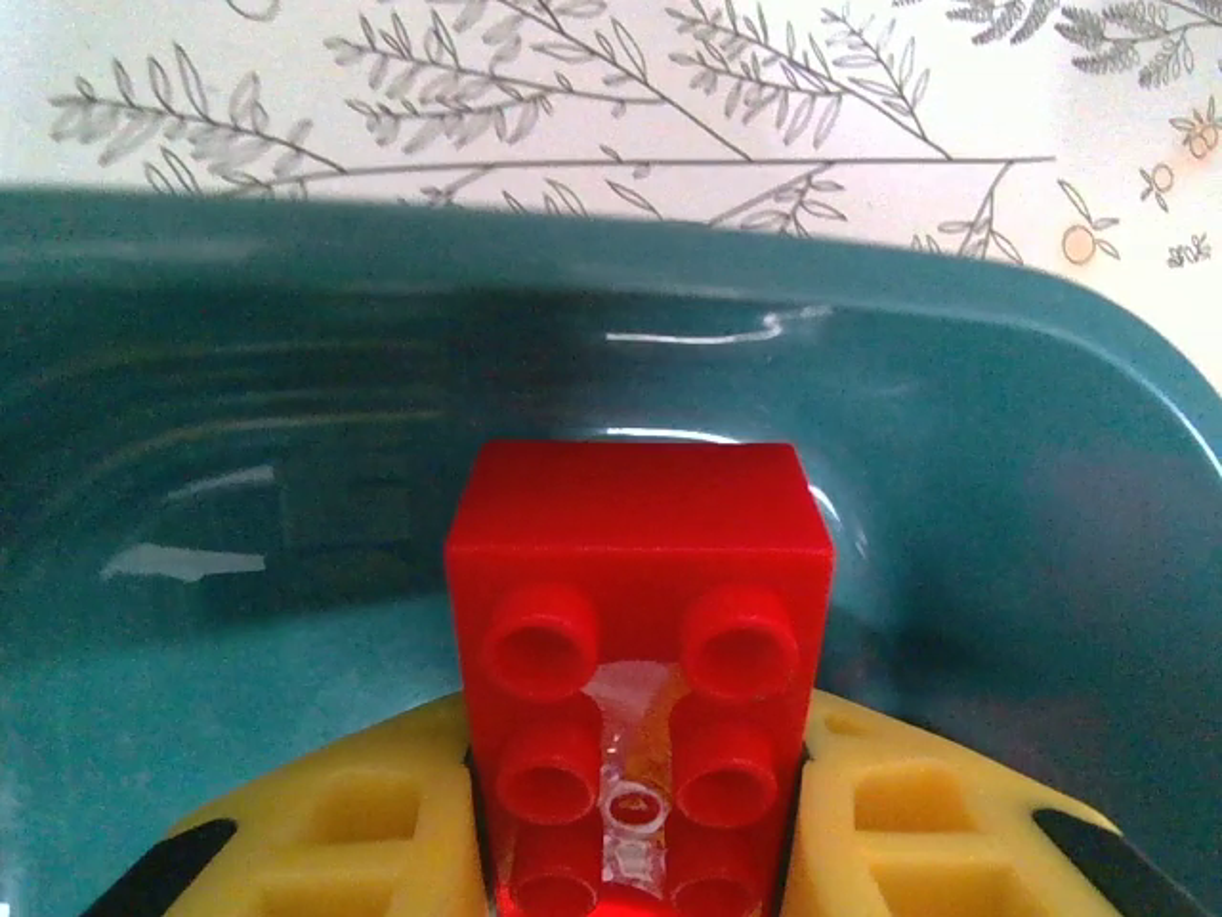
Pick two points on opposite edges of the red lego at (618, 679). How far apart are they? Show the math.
Physical size ≈ 3.1 cm
Endpoints: (463, 679), (814, 679)
Size in the image = 814 - 463 = 351 px
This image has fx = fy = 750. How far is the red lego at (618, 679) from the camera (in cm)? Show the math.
Depth = focal length * physical size / size in the image = 750 * 3.1 / 351 = 6.6 cm
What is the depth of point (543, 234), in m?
0.060
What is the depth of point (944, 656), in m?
0.122
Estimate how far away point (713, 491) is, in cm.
6.6
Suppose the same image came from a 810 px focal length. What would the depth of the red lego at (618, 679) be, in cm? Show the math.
Depth = focal length * physical size / size in the image = 810 * 3.1 / 351 = 7.2 cm
